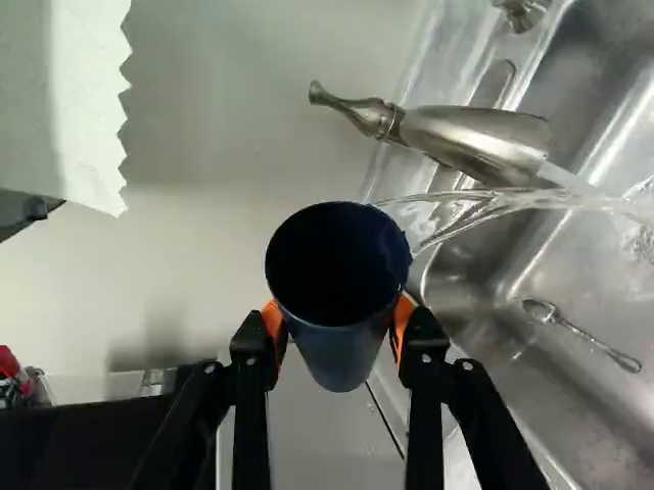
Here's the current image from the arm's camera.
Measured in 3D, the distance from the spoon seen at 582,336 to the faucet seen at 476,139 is 0.44 metres.
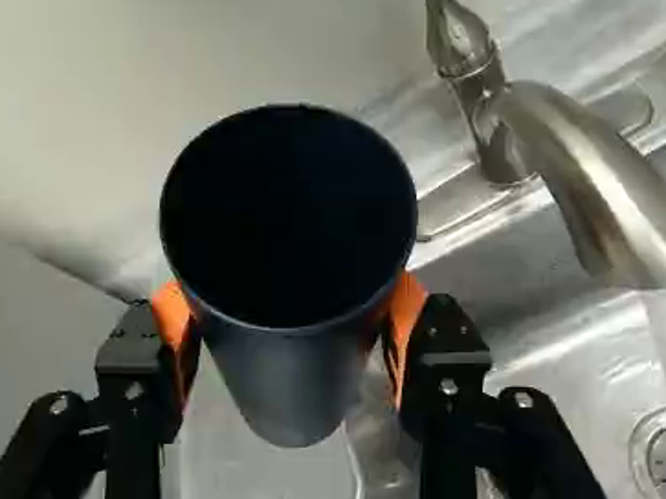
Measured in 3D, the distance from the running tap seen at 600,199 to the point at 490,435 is 0.14 metres.
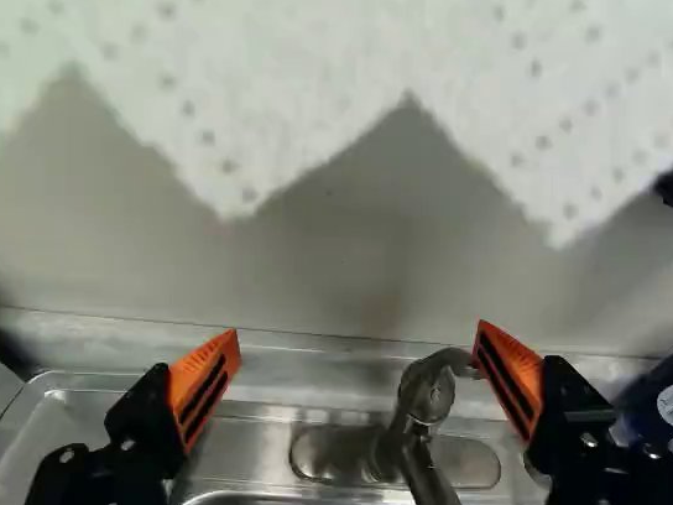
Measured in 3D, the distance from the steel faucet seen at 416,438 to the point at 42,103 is 0.41 metres.
